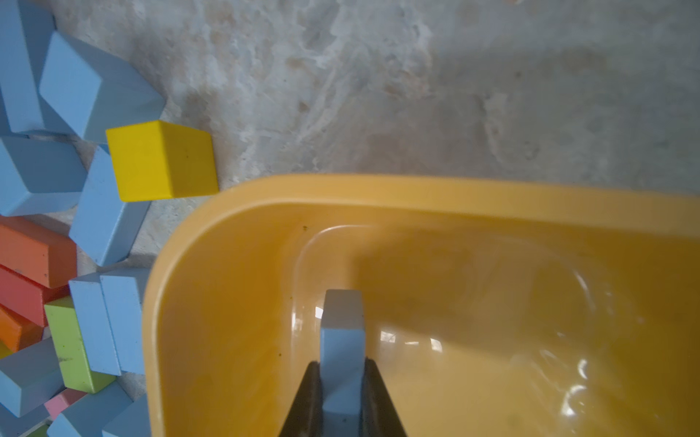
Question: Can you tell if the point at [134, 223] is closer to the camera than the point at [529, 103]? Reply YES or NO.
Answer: NO.

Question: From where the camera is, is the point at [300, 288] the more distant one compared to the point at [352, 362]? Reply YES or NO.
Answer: YES.

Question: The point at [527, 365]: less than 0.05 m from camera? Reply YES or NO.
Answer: NO.

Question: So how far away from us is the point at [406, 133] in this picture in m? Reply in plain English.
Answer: Relative to the camera, the point at [406, 133] sits at a depth of 0.104 m.

